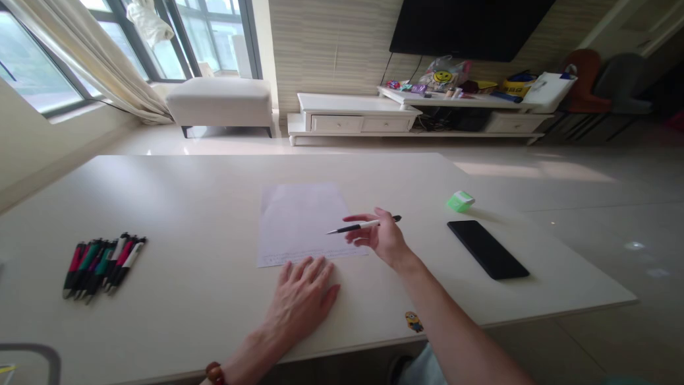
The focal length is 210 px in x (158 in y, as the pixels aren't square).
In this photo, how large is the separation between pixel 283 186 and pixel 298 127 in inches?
47.35

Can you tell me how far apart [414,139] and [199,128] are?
1839 millimetres

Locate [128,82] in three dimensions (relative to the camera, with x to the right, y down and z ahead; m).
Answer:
(-1.443, -0.987, 1.324)

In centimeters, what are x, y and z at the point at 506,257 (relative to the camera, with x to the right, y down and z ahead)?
(33.0, 17.4, 44.3)

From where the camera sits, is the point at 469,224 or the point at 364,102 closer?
the point at 469,224

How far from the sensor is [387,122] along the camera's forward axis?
1.65 metres

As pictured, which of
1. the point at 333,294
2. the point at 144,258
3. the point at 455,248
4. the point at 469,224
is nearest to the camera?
the point at 333,294

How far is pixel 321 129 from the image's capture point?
5.024ft

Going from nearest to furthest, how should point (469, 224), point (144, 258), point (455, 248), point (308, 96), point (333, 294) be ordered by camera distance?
1. point (333, 294)
2. point (455, 248)
3. point (469, 224)
4. point (144, 258)
5. point (308, 96)

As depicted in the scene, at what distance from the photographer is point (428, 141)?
192.1 centimetres

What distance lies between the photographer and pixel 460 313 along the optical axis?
26.8cm

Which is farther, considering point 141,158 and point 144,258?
point 141,158

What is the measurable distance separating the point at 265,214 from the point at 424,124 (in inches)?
73.08

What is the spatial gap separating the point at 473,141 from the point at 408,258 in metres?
2.18

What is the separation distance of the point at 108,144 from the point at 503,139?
3305mm

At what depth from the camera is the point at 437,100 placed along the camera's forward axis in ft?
5.54

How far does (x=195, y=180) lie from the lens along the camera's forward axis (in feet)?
5.72

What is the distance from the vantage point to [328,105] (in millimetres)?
1572

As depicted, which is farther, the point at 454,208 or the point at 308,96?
the point at 308,96

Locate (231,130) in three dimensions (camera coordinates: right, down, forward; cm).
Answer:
(-93.4, -68.5, 170.4)

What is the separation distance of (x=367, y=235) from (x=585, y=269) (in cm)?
43.3

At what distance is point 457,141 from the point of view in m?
1.96

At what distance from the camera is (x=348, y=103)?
64.83 inches
